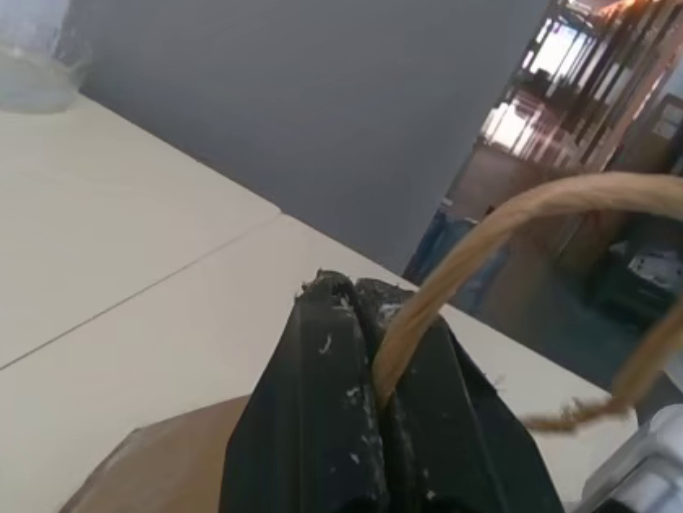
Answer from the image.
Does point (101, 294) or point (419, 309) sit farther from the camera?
It would be point (101, 294).
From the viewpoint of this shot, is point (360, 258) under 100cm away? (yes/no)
yes
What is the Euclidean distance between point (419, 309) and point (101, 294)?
Close to 37.4cm.
